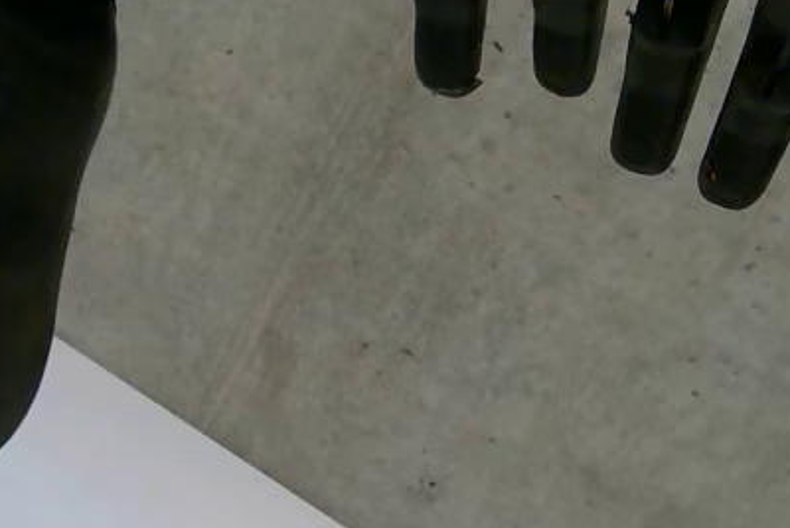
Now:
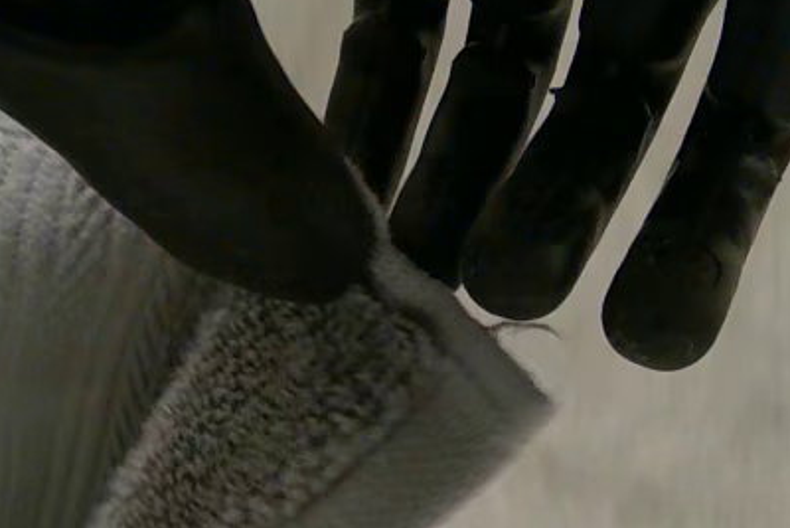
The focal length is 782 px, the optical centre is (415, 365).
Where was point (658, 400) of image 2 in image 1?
[697, 437]
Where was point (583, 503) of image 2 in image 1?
[617, 514]
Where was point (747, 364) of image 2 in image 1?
[779, 418]
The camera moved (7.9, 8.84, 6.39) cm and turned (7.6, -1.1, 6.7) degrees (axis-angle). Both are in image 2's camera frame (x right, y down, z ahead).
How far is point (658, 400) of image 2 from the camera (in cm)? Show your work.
Same point in image 1: (697, 437)
Lens distortion: small
Corrected for the turn = (697, 437) rotated by (-7.6, 1.1, -6.7) degrees = (732, 509)
Shift in y = 509 - 400 = 109 px
Pixels from centre = 509 - 365 = 144 px
Depth = (focal length × move down - pixels from centre × move ahead) / shift = (782 × 8.84 - 144 × 6.39) / 109 = (6912.88 - 920.16) / 109 = 5992.72 / 109 = 55.0 cm
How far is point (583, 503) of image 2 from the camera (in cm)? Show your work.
Same point in image 1: (617, 514)
Lens distortion: small
Corrected for the turn = (617, 514) rotated by (-7.6, 1.1, -6.7) degrees = (663, 599)
Shift in y = 599 - 503 = 96 px
Pixels from centre = 599 - 365 = 234 px
Depth = (focal length × move down - pixels from centre × move ahead) / shift = (782 × 8.84 - 234 × 6.39) / 96 = (6912.88 - 1495.26) / 96 = 5417.62 / 96 = 56.4 cm
